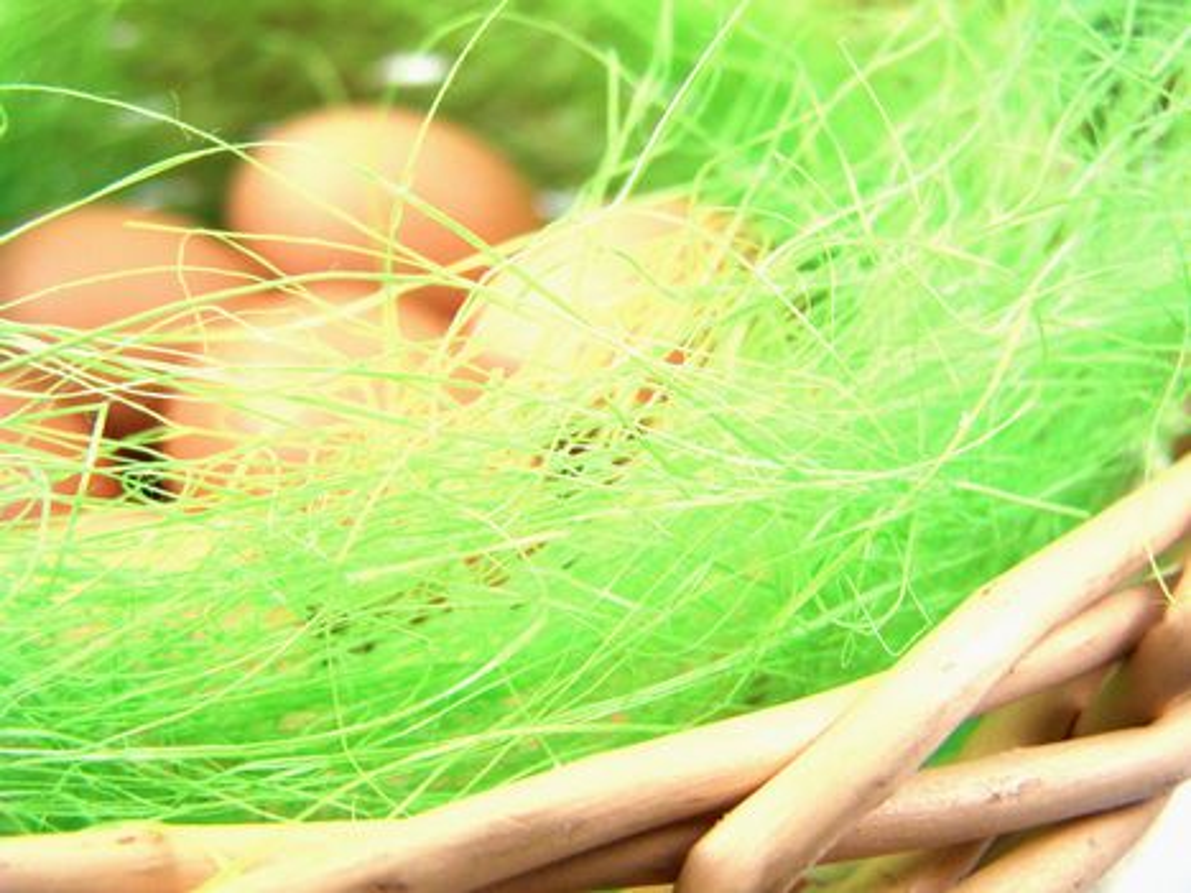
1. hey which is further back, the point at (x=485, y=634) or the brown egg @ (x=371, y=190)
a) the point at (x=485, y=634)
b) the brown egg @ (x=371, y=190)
b
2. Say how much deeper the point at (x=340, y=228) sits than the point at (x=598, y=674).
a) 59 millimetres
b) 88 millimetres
b
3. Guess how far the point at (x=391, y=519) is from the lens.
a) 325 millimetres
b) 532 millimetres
a
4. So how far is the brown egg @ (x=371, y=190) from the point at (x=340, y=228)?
8 millimetres
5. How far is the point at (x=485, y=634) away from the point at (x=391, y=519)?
20 millimetres
